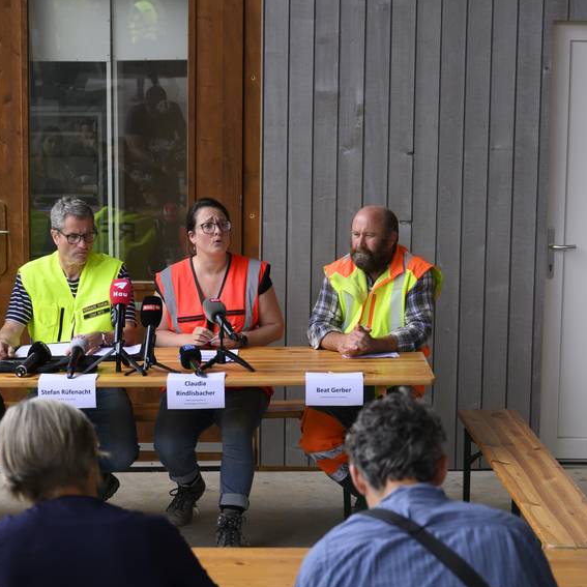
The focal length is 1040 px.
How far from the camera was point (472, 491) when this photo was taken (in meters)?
5.04

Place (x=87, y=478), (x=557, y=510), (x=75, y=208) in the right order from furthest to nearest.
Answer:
(x=75, y=208)
(x=557, y=510)
(x=87, y=478)

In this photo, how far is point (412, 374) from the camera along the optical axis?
366 centimetres

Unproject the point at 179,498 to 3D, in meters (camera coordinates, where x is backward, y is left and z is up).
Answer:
(-4.37, 0.48, -0.86)

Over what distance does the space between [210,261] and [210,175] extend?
0.98 m

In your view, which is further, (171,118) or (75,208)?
(171,118)

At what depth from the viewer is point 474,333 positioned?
17.3 ft

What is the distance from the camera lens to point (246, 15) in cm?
512

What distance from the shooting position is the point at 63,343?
4.06 metres

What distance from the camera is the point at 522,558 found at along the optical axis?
167cm

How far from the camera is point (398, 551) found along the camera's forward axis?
164 cm

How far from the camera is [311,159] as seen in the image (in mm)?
5171

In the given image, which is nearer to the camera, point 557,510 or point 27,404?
point 27,404

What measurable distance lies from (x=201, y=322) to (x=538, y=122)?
2068mm

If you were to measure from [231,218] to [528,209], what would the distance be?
149cm

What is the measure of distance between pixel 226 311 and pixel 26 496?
2481 mm

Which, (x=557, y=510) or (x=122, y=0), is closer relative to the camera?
(x=557, y=510)

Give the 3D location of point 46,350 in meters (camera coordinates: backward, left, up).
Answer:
(-3.71, 0.88, -0.20)

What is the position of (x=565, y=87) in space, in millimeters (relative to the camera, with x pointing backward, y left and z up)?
(-5251, -1374, 1040)

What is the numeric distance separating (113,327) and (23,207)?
1211 mm

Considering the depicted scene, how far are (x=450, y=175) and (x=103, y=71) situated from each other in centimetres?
181

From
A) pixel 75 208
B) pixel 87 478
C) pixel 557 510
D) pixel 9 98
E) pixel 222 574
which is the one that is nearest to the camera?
pixel 87 478

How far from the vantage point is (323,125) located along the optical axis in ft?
16.9
